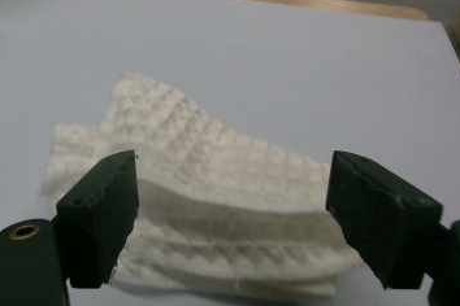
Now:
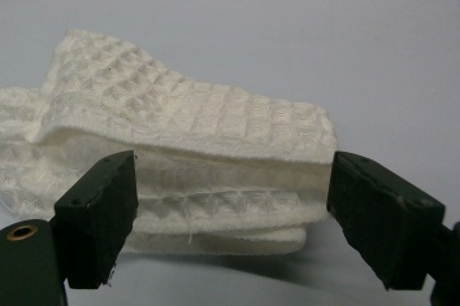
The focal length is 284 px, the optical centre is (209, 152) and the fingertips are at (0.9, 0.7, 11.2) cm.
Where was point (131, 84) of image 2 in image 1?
[184, 135]
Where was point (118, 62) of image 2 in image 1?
[173, 113]
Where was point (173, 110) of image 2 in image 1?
[220, 163]
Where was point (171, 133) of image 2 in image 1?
[223, 189]
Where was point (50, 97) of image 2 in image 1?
[107, 137]
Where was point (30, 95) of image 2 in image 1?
[89, 133]
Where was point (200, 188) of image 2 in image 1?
[246, 239]
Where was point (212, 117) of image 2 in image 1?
[256, 173]
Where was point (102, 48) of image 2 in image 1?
[158, 97]
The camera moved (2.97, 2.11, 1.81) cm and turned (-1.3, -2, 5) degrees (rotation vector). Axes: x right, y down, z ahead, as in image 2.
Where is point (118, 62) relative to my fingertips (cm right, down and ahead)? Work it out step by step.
Match in image 1: (173, 113)
Lens distortion: small
With the camera's turn undone = (173, 113) rotated by (1.3, 2, -5) degrees = (179, 109)
Disparity in x = 179 - 118 = 61 px
Pixels from centre = 179 - 209 = -30 px
Depth = (focal length · move right - pixels from centre · move ahead) / disparity = (284 · 2.97 - (-30) · 1.81) / 61 = (843.48 - (-54.3)) / 61 = 897.78 / 61 = 14.7 cm
Right of the camera = (x - centre x) · depth / focal length = (118 - 209) · 14.7 / 284 = -4.7 cm
Down from the camera = (y - centre y) · depth / focal length = (62 - 152) · 14.7 / 284 = -4.7 cm
From the fingertips = (right, down, depth) - fingertips = (-4.7, -4.7, 14.7) - (0.9, 0.7, 11.2) = (-5.6, -5.4, 3.5) cm
Is that point where the fingertips would close? no
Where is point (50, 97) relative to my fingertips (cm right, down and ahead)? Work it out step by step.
Match in image 1: (107, 137)
Lens distortion: small
With the camera's turn undone = (107, 137) rotated by (1.3, 2, -5) degrees = (117, 139)
Disparity in x = 117 - 50 = 67 px
Pixels from centre = 117 - 209 = -92 px
Depth = (focal length · move right - pixels from centre · move ahead) / disparity = (284 · 2.97 - (-92) · 1.81) / 67 = (843.48 - (-166.52)) / 67 = 1010 / 67 = 15.1 cm
Right of the camera ≈ -8.6 cm
Down from the camera ≈ -3.0 cm
From the fingertips = (right, down, depth) - fingertips = (-8.6, -3.0, 15.1) - (0.9, 0.7, 11.2) = (-9.5, -3.7, 3.9) cm
Is that point where the fingertips would close? no
